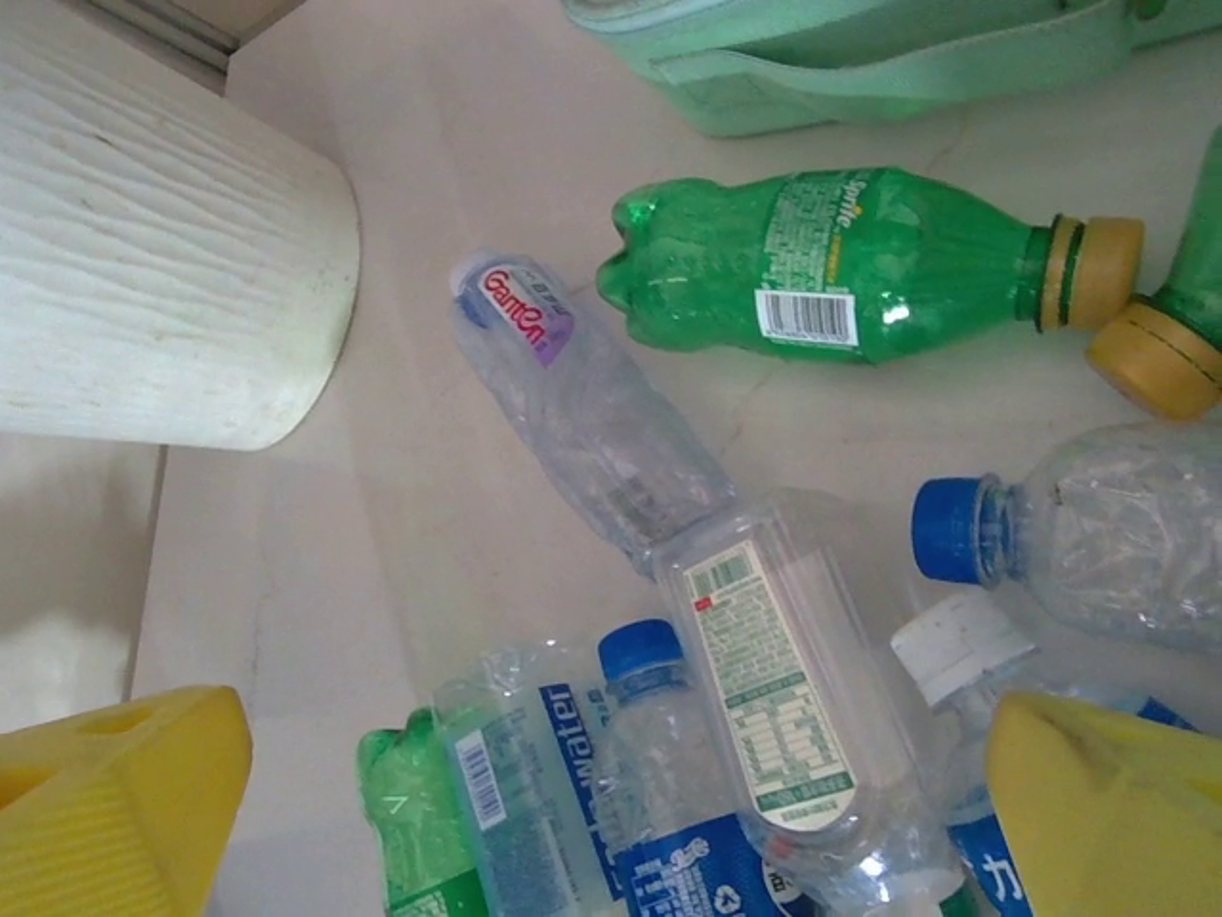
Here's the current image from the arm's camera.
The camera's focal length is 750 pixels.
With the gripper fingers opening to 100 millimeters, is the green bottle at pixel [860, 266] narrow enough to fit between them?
yes
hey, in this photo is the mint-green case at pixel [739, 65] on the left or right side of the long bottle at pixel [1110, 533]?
left
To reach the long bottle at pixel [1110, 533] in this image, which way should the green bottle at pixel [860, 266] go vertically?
down
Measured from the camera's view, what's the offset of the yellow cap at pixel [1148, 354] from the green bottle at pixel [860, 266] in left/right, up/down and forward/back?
right by 57 millimeters, down by 29 millimeters, back by 35 millimeters
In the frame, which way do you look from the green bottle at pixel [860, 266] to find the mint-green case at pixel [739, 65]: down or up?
up
